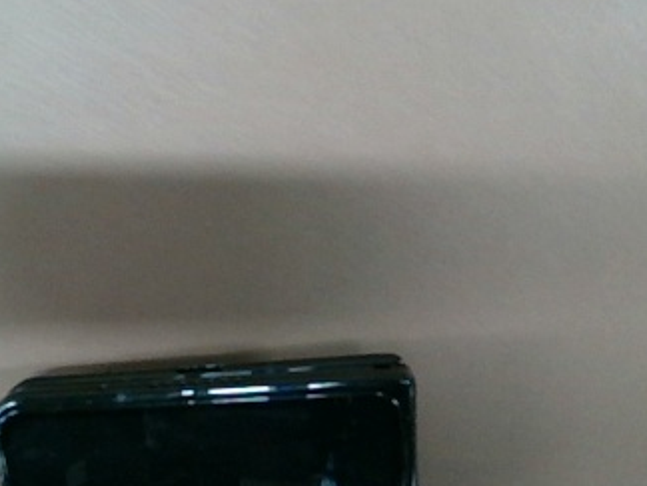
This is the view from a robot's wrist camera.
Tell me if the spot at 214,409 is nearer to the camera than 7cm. no
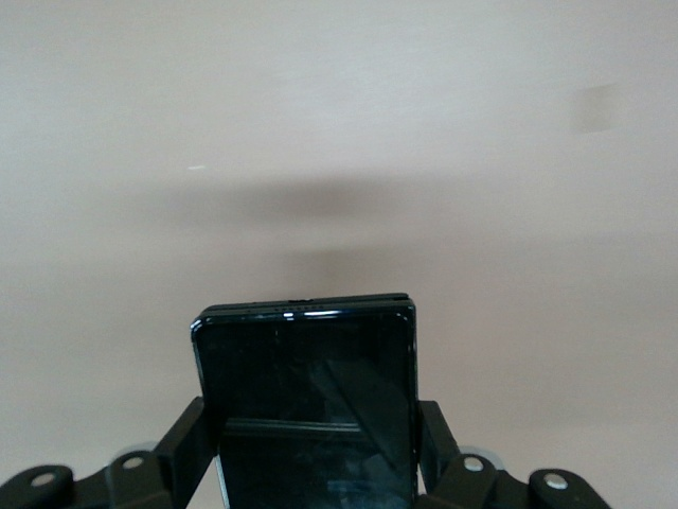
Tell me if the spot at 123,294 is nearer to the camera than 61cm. yes
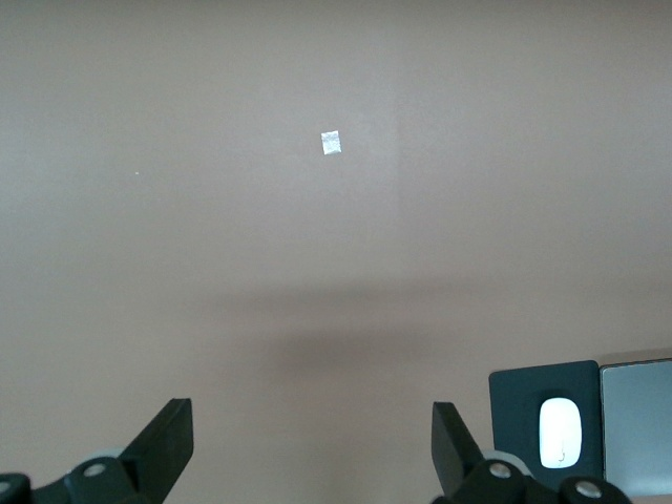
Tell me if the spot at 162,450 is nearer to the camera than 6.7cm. no
